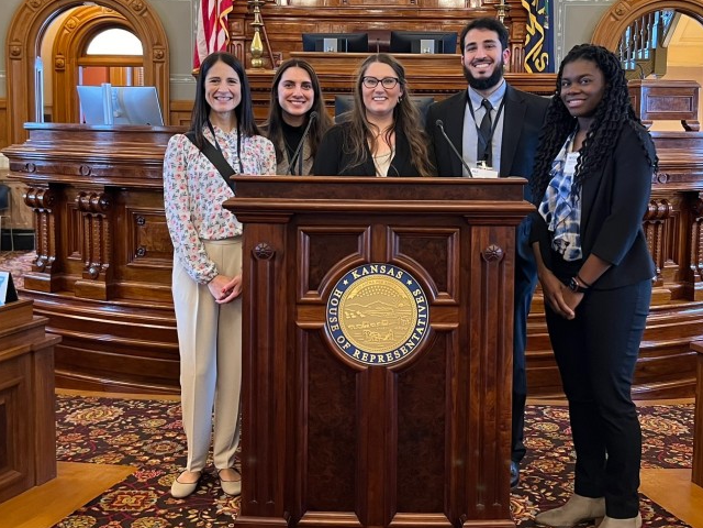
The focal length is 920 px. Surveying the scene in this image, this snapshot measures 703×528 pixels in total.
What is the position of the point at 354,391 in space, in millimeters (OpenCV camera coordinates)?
(8, 345, 2492)

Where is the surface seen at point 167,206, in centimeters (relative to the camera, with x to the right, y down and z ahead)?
(-64, -20, 322)

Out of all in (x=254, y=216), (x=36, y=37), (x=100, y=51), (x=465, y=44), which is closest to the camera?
(x=254, y=216)

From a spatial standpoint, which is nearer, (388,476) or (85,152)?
(388,476)

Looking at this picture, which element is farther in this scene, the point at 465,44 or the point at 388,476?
the point at 465,44

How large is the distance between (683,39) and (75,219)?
1484 cm

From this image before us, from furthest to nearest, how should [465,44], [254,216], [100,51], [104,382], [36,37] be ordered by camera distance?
[100,51] > [36,37] > [104,382] > [465,44] > [254,216]

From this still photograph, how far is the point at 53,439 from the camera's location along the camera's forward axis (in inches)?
136

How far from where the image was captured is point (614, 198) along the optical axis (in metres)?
2.67

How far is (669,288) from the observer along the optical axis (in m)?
5.30

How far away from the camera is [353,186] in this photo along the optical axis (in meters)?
2.42

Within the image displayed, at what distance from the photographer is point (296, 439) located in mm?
2512

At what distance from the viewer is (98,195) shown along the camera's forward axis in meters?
5.20

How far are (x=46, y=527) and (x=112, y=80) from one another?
1239cm

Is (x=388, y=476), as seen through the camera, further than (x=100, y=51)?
No

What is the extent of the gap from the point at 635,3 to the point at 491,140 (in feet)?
28.9

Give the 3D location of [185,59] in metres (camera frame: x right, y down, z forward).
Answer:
(-1.99, -2.44, 10.99)

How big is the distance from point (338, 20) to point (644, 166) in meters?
7.33

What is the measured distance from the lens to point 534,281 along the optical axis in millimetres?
3230

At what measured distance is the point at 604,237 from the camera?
2.65m

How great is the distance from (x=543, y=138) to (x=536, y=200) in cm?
20

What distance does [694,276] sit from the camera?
5327 millimetres

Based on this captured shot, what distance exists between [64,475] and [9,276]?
834 millimetres
